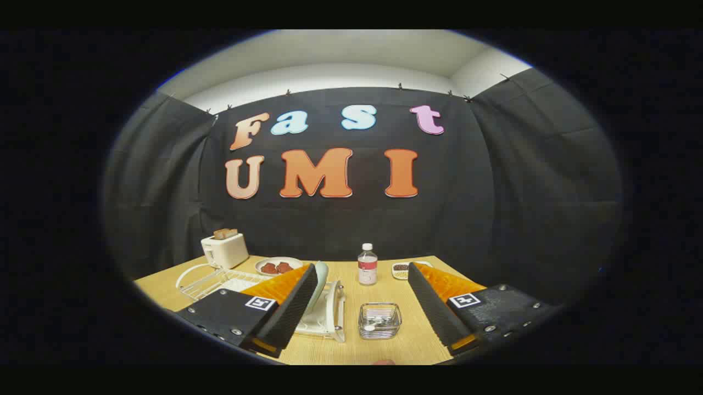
(1) Under 46 inches from the camera, pixel [207, 210]? Answer in JSON.
Solution: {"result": true}
(2) Looking at this photo, what's the depth of pixel [414, 191], in inches? Answer in JSON.
Solution: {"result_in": 29.4}
(3) Work out how far pixel [207, 210] is from pixel [489, 294]. Answer in inches. Answer in JSON.
Solution: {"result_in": 43.9}
(4) distance camera pixel [288, 177]
Answer in inches. Answer in JSON.
Solution: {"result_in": 29.3}
(5) In this picture, how far from the camera is pixel [489, 294], in inches? Answer in JSON.
Solution: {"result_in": 2.4}
(6) What's the z-distance of pixel [378, 250] from the camera, in inches? Answer in JSON.
Solution: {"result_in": 29.4}
(7) How far is pixel [414, 191] away from pixel [288, 177], in inches? Answer in JSON.
Solution: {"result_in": 21.9}
(8) Pixel [465, 119] is how far from the camera, in inches? Answer in JSON.
Solution: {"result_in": 28.4}
